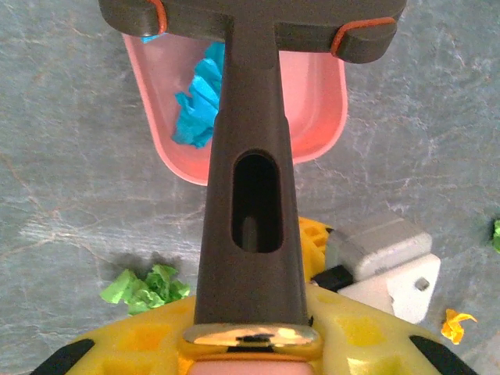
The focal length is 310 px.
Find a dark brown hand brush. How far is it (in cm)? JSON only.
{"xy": [250, 194], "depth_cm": 8.3}
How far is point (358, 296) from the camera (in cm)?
12.2
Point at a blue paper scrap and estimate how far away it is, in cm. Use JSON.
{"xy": [199, 109], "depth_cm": 19.7}
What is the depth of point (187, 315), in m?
0.07
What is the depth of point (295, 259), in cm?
7.5
